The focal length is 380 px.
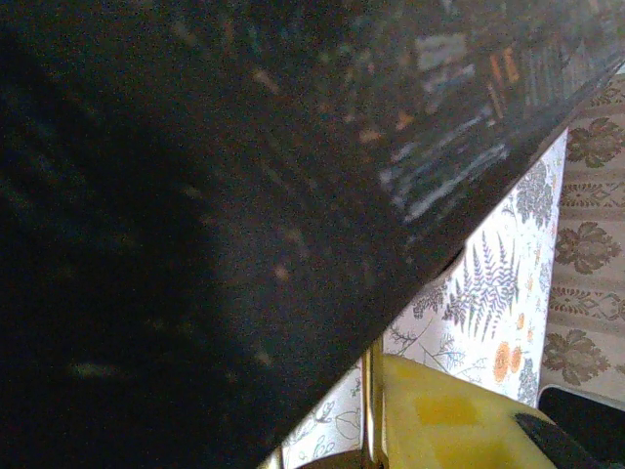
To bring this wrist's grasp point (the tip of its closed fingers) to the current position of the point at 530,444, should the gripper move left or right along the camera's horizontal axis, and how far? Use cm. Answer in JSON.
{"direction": "right", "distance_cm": 3.0}

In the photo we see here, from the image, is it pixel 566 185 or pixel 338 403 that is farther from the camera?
pixel 566 185

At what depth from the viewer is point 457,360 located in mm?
295

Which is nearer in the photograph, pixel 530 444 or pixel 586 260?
pixel 530 444

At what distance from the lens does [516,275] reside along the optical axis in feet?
1.230

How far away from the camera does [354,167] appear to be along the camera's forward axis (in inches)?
2.03

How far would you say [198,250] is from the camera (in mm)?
45

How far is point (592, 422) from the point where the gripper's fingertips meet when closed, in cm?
10.7

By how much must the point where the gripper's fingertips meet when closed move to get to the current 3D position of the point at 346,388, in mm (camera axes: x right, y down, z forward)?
(14, 48, 110)

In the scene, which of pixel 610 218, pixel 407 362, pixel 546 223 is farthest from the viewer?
pixel 610 218

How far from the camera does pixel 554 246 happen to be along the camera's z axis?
465 millimetres

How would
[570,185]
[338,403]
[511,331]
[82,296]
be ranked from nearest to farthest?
[82,296], [338,403], [511,331], [570,185]

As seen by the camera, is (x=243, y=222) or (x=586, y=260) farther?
(x=586, y=260)

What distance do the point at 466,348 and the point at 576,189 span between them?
13.60 inches

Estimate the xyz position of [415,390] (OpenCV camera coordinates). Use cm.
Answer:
(1.9, 3.0, 7.2)

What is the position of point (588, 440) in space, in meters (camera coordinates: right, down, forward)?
(0.095, 0.071, 0.131)

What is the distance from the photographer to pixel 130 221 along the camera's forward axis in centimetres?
4.3

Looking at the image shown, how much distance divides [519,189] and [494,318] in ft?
0.417

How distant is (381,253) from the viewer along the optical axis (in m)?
0.053

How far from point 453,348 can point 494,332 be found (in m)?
0.080

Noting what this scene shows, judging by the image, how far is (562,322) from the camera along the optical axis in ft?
1.622

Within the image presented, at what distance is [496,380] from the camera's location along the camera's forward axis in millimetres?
356

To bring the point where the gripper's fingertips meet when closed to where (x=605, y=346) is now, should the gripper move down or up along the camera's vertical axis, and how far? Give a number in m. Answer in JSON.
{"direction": "down", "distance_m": 0.101}

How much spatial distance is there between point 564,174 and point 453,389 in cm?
56.6

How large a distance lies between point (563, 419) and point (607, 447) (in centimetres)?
1.5

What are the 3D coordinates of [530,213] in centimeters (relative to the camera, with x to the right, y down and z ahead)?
(22.6, -2.3, 39.7)
